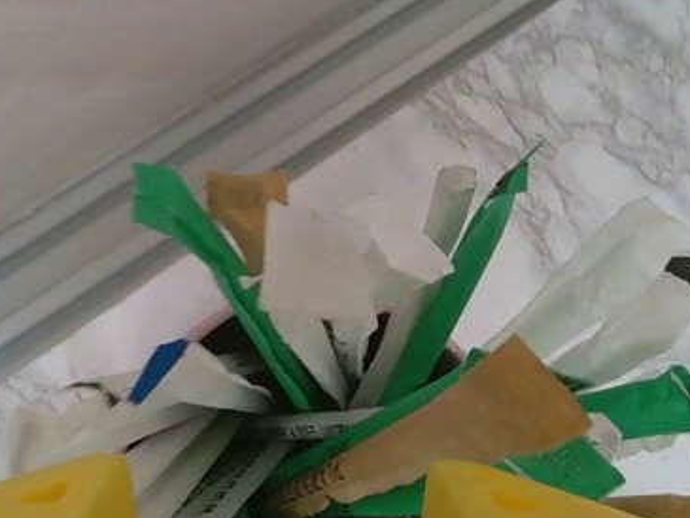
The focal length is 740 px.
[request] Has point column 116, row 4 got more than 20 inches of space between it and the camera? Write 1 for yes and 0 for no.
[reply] 0
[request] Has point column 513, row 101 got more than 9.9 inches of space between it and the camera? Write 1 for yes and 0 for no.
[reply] 1
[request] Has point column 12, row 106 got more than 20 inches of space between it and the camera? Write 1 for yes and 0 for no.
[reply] 0
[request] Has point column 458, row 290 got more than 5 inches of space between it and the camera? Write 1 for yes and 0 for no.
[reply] 1
